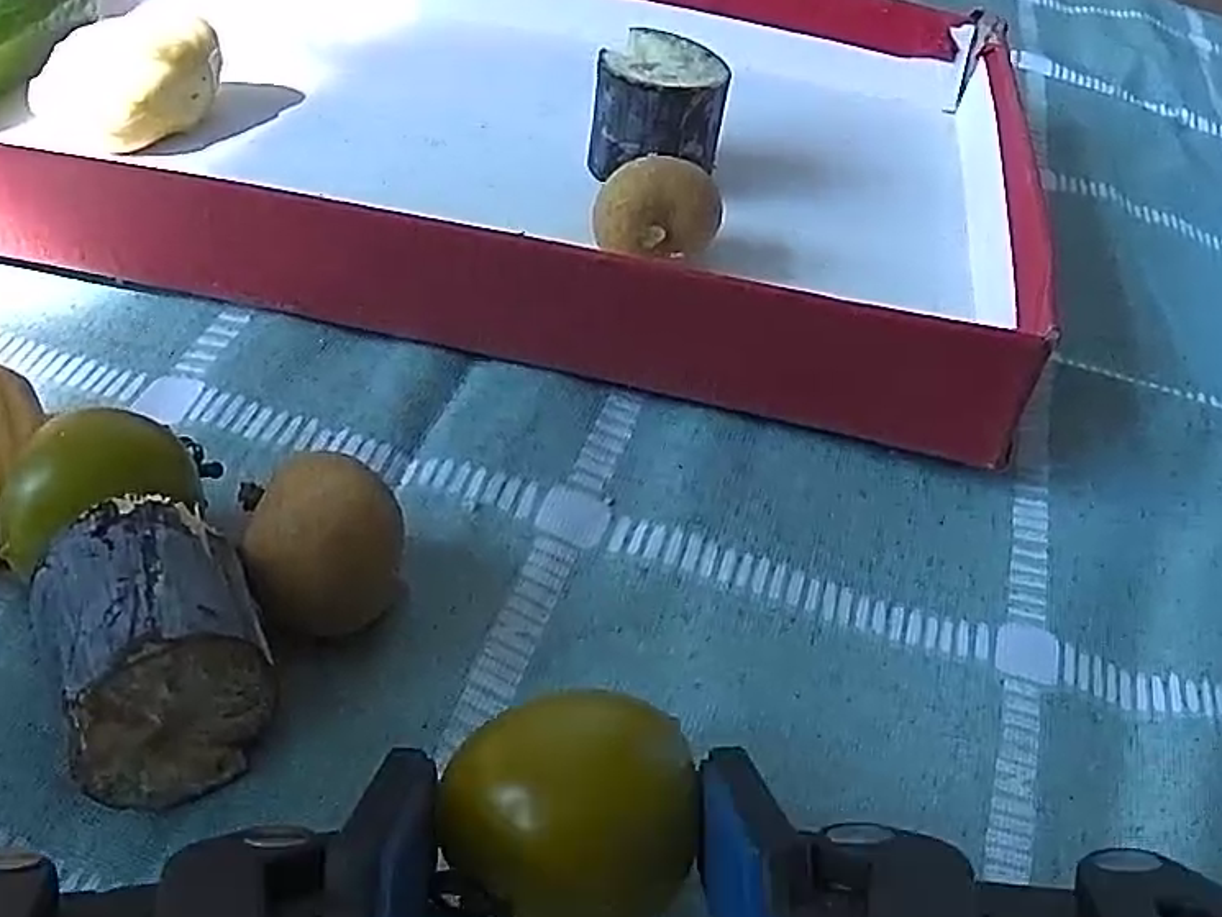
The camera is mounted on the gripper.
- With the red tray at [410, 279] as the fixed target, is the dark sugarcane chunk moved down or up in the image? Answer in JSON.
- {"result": "up"}
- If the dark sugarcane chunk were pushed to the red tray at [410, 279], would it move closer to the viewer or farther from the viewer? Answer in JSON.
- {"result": "farther"}
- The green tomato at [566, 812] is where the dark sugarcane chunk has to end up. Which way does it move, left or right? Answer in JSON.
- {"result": "right"}
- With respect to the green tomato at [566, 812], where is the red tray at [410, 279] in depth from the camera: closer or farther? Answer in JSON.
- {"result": "farther"}
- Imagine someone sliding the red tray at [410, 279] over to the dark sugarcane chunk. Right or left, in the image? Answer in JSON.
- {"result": "left"}
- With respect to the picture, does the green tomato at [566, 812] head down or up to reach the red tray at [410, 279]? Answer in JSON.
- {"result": "up"}
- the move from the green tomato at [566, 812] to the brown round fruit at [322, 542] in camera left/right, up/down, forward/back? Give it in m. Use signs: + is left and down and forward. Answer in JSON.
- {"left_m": 0.038, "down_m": -0.026, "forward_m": 0.062}
